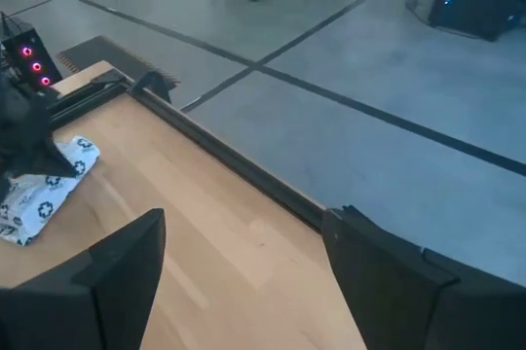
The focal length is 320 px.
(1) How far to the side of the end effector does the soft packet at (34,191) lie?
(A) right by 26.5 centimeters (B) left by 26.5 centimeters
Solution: (B)
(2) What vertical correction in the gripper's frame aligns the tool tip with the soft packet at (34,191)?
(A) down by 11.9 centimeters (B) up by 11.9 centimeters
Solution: (A)
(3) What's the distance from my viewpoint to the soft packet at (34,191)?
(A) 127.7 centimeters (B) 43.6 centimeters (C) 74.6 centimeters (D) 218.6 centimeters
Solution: (B)
